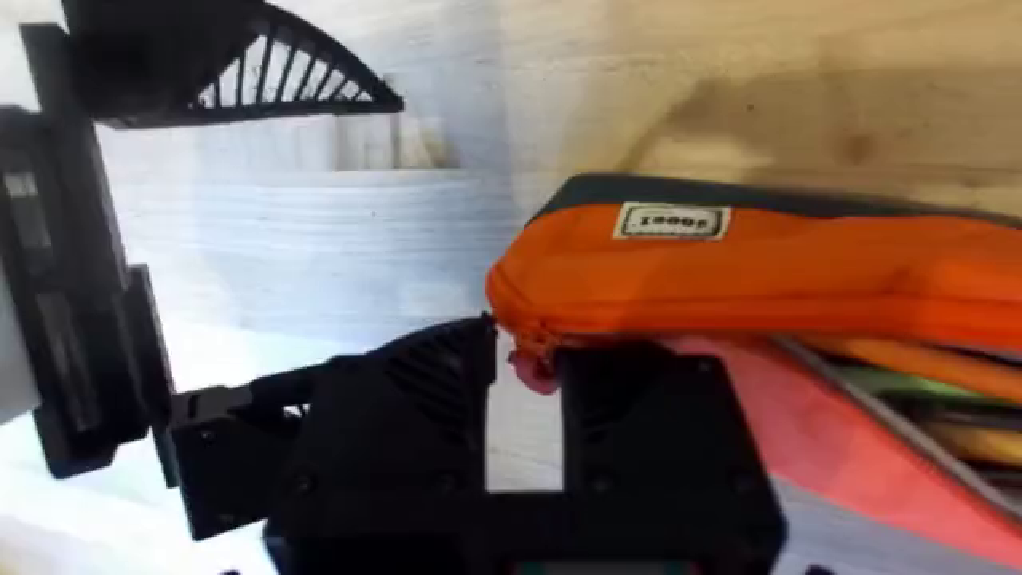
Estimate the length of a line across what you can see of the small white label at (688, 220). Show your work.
Real size ≈ 3.8 cm
Edges: (619, 219), (729, 222)
Size in the image = √((729 − 619)² + (222 − 219)²) = 110 px
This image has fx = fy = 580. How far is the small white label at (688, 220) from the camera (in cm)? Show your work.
Distance from the camera = focal length × real size ÷ size in the image = 580 × 3.8 ÷ 110 = 20.0 cm
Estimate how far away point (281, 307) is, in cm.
33.2
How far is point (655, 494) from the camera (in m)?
0.11
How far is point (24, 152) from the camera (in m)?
0.15
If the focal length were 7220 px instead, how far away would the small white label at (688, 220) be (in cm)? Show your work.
Distance from the camera = focal length × real size ÷ size in the image = 7220 × 3.8 ÷ 110 = 249.4 cm
